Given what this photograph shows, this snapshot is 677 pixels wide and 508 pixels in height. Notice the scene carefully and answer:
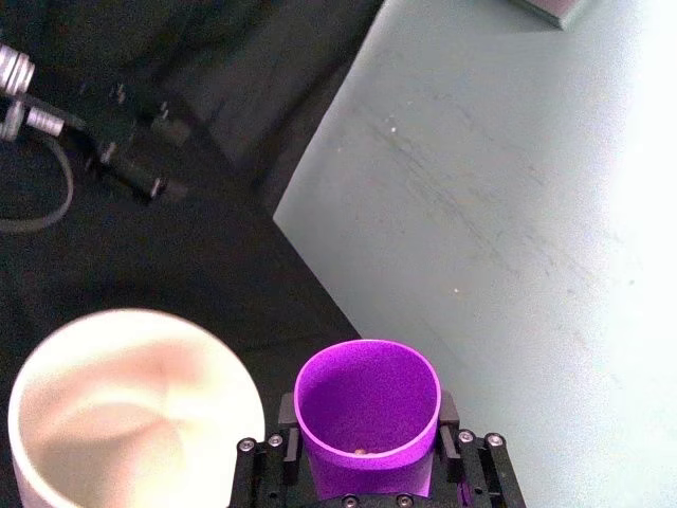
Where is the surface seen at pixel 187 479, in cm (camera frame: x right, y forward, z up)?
(-9.9, 27.4, -14.9)

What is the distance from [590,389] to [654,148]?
366mm

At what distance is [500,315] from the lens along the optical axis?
0.710 meters

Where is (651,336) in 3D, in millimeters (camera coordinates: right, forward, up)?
(445, 586, -116)

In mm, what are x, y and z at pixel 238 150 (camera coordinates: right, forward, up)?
(-219, 918, 229)

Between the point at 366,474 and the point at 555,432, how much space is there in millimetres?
662

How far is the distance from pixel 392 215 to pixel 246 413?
2.043ft

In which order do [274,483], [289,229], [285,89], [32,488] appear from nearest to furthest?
[274,483] → [32,488] → [285,89] → [289,229]

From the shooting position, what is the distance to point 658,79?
1.923 feet

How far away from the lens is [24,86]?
0.303 metres

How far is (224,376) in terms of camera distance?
0.288 metres

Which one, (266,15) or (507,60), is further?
(266,15)

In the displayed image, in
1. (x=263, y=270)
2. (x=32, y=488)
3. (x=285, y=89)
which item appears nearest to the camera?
(x=32, y=488)

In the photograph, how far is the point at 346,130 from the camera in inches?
35.90

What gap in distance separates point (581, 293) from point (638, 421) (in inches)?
7.66

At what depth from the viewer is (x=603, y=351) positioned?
620 millimetres

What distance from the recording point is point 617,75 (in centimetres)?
61.5

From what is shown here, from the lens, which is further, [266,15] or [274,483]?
[266,15]

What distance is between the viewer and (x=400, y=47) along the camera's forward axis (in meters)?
0.834

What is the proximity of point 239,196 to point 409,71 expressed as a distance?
1.450ft

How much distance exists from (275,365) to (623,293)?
0.520m

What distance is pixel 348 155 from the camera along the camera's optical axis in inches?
35.78

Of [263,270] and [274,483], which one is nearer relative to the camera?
[274,483]
